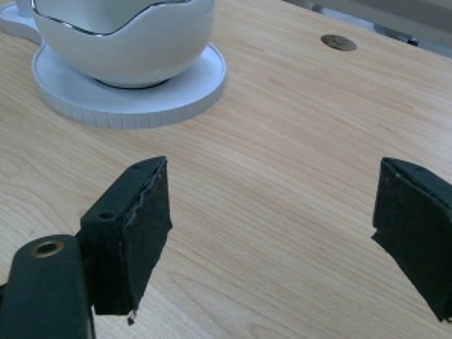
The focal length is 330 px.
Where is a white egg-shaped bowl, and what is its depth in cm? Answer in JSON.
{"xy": [103, 11], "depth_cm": 29.8}
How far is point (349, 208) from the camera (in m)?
0.228
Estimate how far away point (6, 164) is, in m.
0.212
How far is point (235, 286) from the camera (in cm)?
17.5
